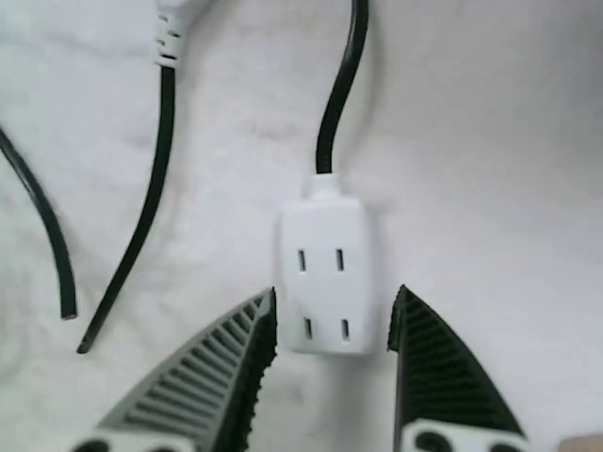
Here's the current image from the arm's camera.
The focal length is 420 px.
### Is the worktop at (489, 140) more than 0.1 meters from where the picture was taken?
yes

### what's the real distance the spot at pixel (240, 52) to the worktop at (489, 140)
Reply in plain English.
Just about 0.086 meters.

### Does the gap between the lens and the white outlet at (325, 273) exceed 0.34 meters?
no

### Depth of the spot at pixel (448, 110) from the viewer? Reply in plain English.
Approximately 0.129 meters.

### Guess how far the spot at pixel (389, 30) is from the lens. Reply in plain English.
Roughly 0.130 meters.

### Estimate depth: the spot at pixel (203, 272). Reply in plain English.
About 0.166 meters from the camera.

